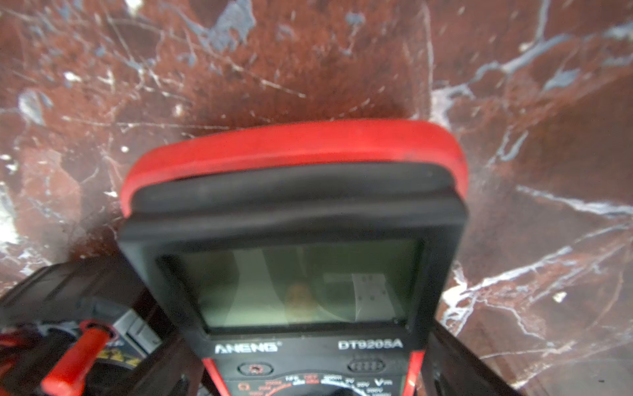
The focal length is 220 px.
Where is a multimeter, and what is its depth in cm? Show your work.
Location: (286, 193)
Edges: (127, 258), (452, 258)
Size in pixels = 452 - 127 = 325 px
Actual size ≈ 7.7 cm
Depth = focal length · actual size / size in pixels = 220 · 7.7 / 325 = 5.2 cm
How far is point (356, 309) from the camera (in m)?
0.066
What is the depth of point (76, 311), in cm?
7.7
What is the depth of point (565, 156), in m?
0.075
